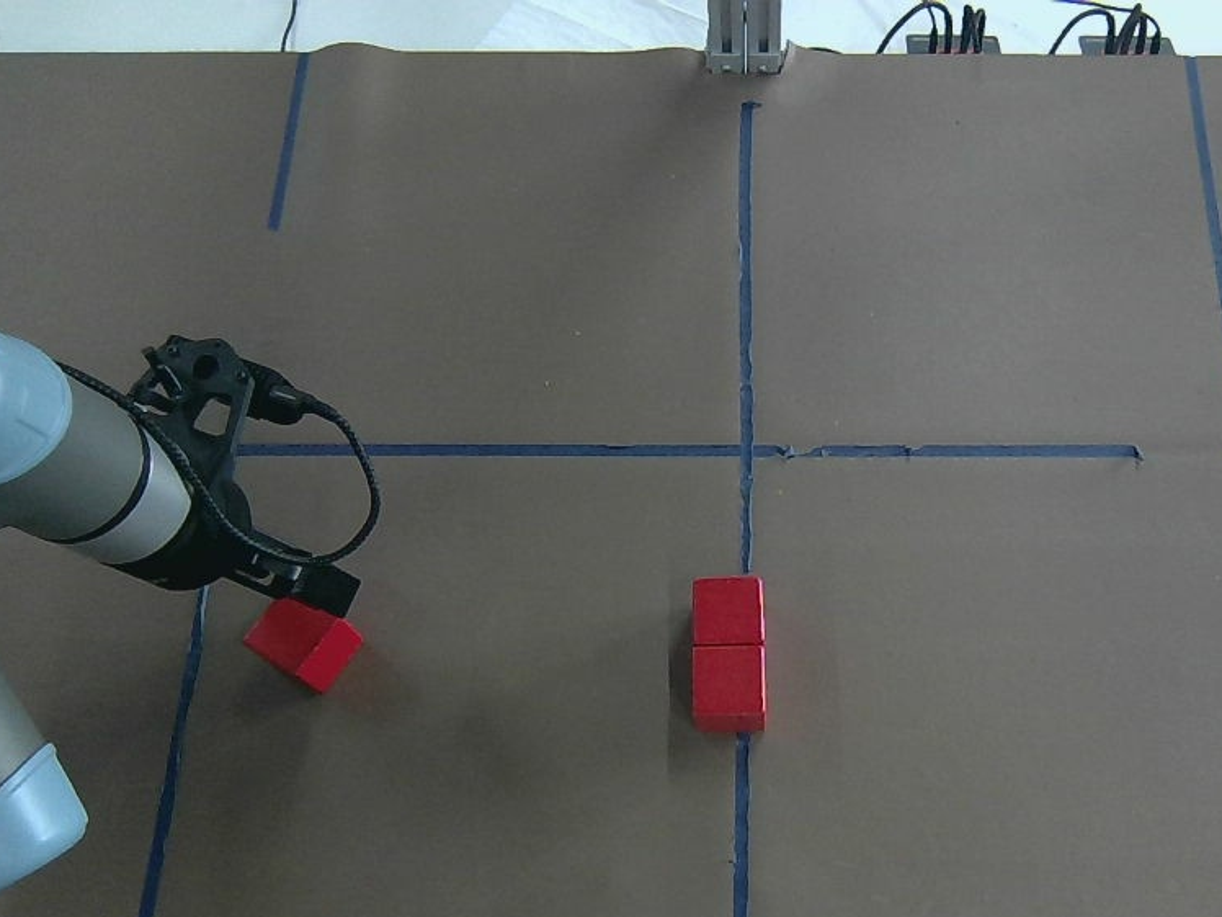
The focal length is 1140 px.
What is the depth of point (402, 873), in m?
0.78
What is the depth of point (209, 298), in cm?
93.9
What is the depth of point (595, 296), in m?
0.95
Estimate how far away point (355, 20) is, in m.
1.19
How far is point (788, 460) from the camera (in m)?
0.90
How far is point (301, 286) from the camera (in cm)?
94.6
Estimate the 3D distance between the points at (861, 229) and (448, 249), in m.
0.35
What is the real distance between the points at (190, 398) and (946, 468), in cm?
52.8
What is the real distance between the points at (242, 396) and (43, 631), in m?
0.34
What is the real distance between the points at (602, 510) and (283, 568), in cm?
26.6
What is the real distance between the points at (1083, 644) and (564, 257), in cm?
53.1
